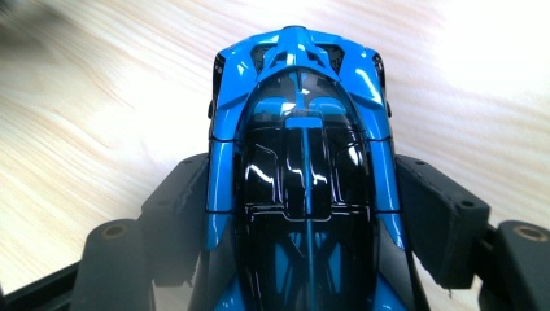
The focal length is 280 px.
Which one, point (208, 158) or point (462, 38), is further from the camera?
point (462, 38)

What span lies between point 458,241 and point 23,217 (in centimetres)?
20.2

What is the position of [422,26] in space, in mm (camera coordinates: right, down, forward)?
(99, -86, 188)

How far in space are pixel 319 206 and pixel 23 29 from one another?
0.26 metres

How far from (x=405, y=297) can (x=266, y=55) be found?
0.265 ft

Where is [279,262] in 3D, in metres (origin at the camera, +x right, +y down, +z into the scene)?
(0.001, 0.028, 0.072)

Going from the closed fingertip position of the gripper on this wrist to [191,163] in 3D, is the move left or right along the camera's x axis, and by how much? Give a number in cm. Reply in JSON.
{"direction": "left", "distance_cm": 3.4}

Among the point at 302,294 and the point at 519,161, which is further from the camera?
the point at 519,161

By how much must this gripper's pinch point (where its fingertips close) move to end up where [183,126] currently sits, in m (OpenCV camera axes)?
(-0.064, -0.024, 0.058)

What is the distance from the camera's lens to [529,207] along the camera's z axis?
141mm

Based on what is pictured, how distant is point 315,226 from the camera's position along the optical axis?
0.241ft

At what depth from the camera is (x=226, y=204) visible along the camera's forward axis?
0.08m

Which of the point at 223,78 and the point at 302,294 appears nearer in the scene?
the point at 302,294

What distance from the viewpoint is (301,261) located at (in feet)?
0.23

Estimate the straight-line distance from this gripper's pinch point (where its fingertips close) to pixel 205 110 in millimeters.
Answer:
86

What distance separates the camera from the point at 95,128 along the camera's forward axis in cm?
17.3

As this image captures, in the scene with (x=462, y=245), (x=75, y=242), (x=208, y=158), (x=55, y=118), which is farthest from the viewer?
(x=55, y=118)

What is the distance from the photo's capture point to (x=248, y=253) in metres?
0.07

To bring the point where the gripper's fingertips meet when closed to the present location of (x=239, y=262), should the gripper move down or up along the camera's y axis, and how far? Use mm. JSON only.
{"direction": "down", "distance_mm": 22}

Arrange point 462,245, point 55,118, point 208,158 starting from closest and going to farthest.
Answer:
point 462,245 → point 208,158 → point 55,118

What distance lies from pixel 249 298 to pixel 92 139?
151mm

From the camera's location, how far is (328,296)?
0.07m

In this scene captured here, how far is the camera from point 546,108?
16.1 centimetres

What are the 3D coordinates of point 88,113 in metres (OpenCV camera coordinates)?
(-0.118, -0.027, 0.178)

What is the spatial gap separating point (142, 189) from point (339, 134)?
0.399 feet

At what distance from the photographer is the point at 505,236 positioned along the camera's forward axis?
5.8 centimetres
